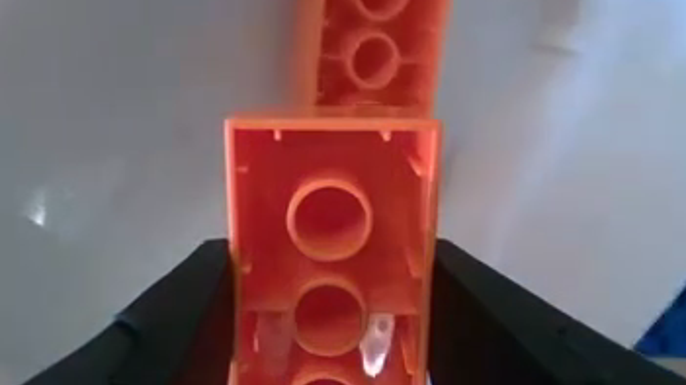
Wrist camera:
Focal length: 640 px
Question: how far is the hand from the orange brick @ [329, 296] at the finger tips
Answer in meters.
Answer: About 0.010 meters

